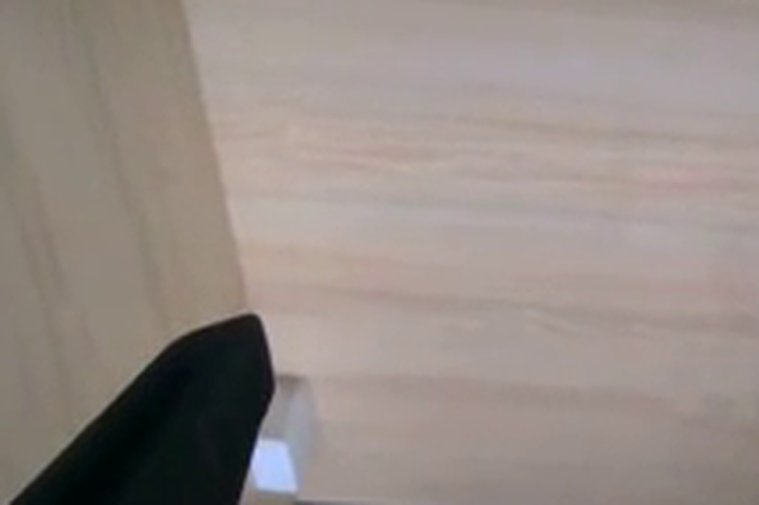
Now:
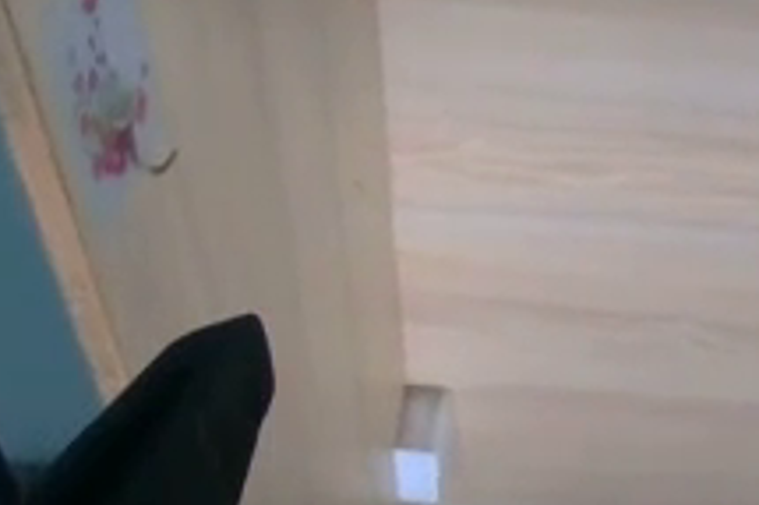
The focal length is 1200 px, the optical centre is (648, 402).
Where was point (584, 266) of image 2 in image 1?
[421, 253]
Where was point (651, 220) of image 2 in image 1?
[479, 206]
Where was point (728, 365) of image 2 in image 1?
[579, 351]
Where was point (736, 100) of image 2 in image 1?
[544, 84]
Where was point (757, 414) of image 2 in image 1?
[615, 401]
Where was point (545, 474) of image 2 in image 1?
[415, 463]
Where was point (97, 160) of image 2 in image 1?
out of view
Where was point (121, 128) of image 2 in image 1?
out of view
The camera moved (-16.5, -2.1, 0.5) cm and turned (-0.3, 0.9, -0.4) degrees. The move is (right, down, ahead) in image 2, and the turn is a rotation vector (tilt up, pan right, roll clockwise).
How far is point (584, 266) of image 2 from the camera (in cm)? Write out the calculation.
Same point in image 1: (421, 253)
Lens distortion: small
With the camera's turn undone = (421, 253) rotated by (0.3, -0.9, 0.4) degrees = (402, 244)
Disparity in x = 402 − 584 = -182 px
Pixels from centre = 402 − 648 = -246 px
Depth = (focal length × move right − pixels from centre × move ahead) ÷ disparity = (1200 × (-16.5) − (-246) × 0.5) ÷ (-182) = (-19800 − (-123)) ÷ (-182) = -19677 ÷ (-182) = 108.1 cm
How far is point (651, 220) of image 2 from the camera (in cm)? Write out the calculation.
Same point in image 1: (479, 206)
Lens distortion: small
With the camera's turn undone = (479, 206) rotated by (0.3, -0.9, 0.4) degrees = (461, 198)
Disparity in x = 461 − 651 = -190 px
Pixels from centre = 461 − 648 = -187 px
Depth = (focal length × move right − pixels from centre × move ahead) ÷ disparity = (1200 × (-16.5) − (-187) × 0.5) ÷ (-190) = (-19800 − (-93.5)) ÷ (-190) = -19706.5 ÷ (-190) = 103.7 cm
